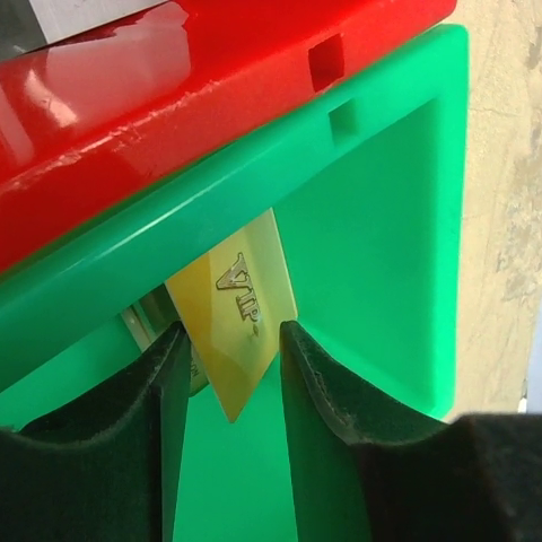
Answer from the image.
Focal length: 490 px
the green plastic bin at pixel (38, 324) lateral position vs fingertips: Left by 31 mm
the green plastic bin depth estimate: 79 mm
